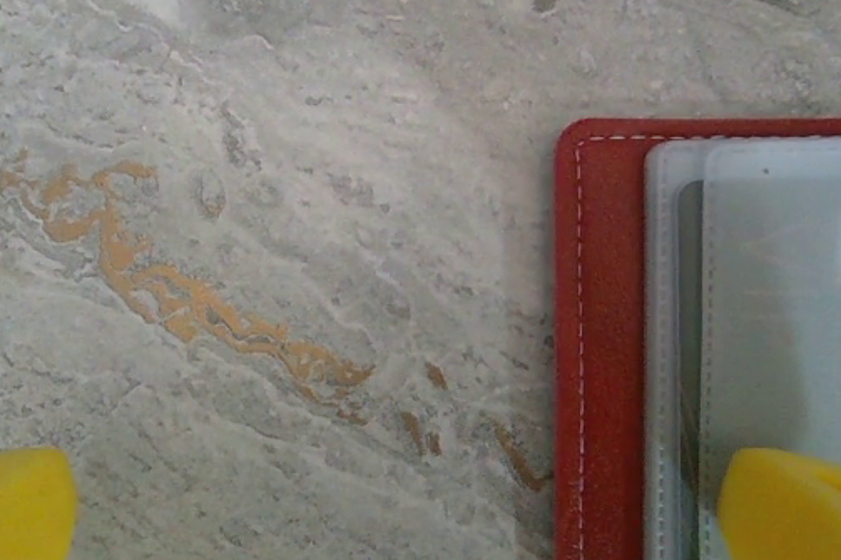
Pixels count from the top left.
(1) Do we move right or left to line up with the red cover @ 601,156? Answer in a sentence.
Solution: The answer is right.
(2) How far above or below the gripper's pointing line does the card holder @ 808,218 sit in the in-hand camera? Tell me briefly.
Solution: Target offset 1.3 inches up.
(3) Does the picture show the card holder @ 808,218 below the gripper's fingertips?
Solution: No.
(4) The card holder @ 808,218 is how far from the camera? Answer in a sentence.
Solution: It's about 3.8 inches away.
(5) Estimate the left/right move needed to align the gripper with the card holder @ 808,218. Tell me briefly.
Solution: Around 2.4 inches right.
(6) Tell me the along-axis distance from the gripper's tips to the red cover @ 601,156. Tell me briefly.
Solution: Still 1.2 inches.
